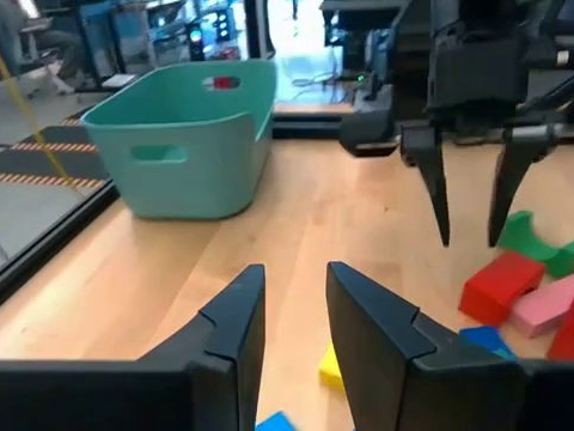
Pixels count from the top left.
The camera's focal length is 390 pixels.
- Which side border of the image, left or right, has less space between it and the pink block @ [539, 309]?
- Right
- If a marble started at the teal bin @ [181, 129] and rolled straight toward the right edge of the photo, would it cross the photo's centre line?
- Yes
